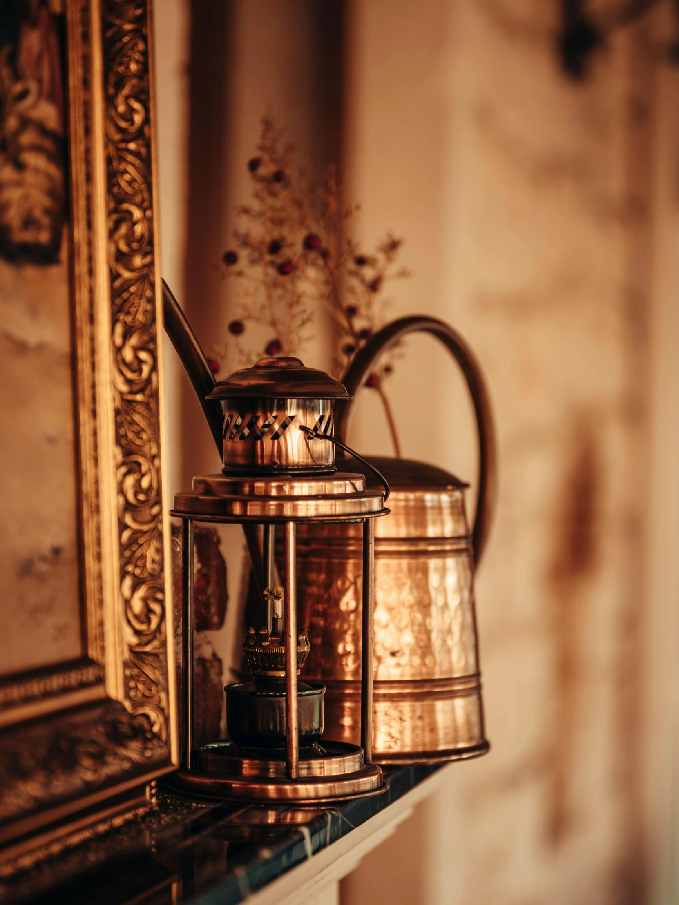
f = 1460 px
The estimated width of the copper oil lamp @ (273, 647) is 9 cm.
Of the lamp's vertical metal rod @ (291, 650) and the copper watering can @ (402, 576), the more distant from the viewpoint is the copper watering can.
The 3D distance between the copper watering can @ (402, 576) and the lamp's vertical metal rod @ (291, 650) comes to 13 cm.
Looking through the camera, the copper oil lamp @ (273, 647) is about 73 cm away.
